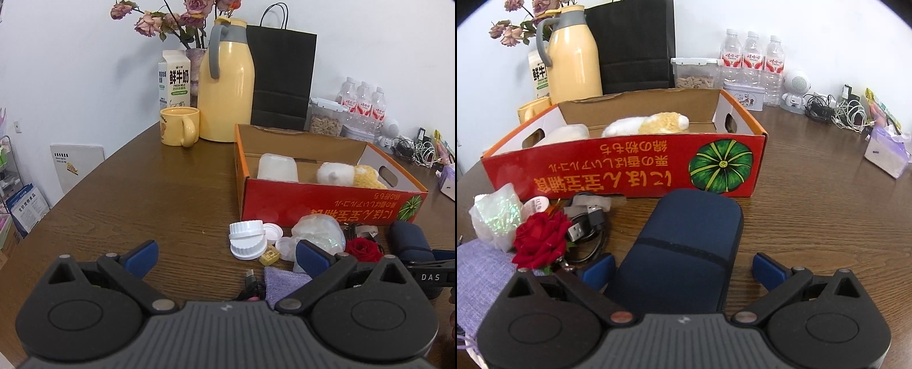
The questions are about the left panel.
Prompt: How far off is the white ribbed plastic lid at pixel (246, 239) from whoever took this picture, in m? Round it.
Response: 0.22 m

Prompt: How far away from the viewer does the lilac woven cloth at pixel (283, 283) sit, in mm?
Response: 193 mm

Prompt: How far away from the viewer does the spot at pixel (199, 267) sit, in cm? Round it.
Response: 22 cm

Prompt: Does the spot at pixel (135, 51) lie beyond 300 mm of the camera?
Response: yes

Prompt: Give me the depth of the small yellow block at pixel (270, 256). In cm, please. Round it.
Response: 22 cm

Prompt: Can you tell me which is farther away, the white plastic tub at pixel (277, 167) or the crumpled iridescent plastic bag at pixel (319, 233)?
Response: the white plastic tub

